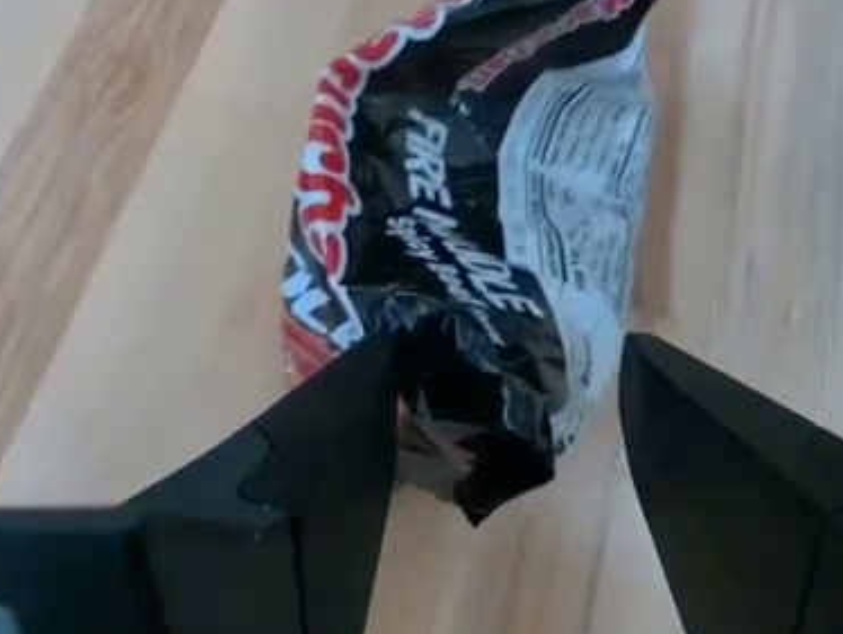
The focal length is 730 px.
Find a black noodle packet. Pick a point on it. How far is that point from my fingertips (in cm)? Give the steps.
Where the fingertips would meet: at (512, 367), depth ≈ 10.9 cm
Black noodle packet: at (467, 210), depth ≈ 13.7 cm
Forward = object depth - fingertip depth = 13.7 - 10.9 = 2.8 cm
Right of the fingertips ≈ -0.6 cm
Down from the fingertips ≈ -2.5 cm
Straight-line distance = sqrt(forward^2 + right^2 + down^2) = sqrt(2.8^2 + (-0.6)^2 + (-2.5)^2) = 3.8 cm
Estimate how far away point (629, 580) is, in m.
0.190
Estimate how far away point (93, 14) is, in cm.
26.0
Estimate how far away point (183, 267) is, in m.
0.223
